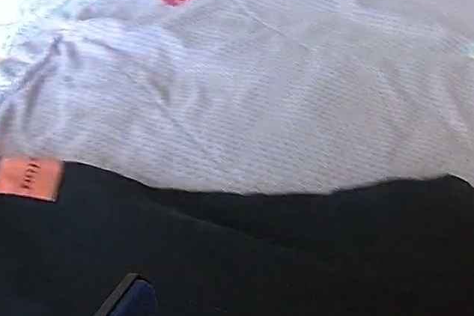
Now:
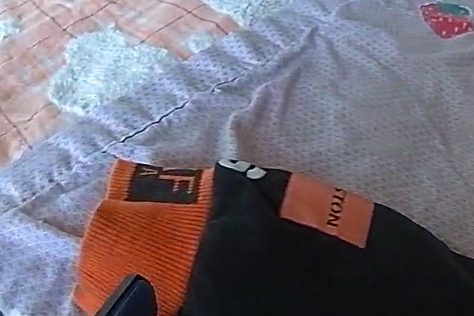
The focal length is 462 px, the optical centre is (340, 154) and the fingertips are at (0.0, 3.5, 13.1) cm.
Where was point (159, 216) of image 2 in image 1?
out of view
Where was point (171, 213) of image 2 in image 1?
out of view
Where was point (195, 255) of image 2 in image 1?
out of view
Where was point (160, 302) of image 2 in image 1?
out of view
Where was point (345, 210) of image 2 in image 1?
[37, 173]
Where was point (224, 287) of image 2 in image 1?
out of view
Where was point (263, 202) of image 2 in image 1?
out of view
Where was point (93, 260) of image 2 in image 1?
out of view
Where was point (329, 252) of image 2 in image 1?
[27, 210]
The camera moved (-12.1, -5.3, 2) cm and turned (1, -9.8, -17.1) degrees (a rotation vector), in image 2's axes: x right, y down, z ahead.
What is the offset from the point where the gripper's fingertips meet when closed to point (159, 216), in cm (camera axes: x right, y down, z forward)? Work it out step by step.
Match in image 1: out of view, so can't triangulate
Depth ≈ 17.6 cm
Right of the camera ≈ -7.3 cm
Down from the camera ≈ 2.5 cm
From the fingertips = (right, down, depth) - fingertips = (-7.3, 2.5, 17.6) - (0.0, 3.5, 13.1) = (-7.3, -1.0, 4.5) cm
Between the fingers? no
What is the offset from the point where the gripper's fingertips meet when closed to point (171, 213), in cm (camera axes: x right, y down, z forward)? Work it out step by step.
Match in image 1: out of view, so can't triangulate
Depth ≈ 18.0 cm
Right of the camera ≈ -6.9 cm
Down from the camera ≈ 2.4 cm
From the fingertips = (right, down, depth) - fingertips = (-6.9, 2.4, 18.0) - (0.0, 3.5, 13.1) = (-6.9, -1.1, 4.9) cm
Between the fingers? no
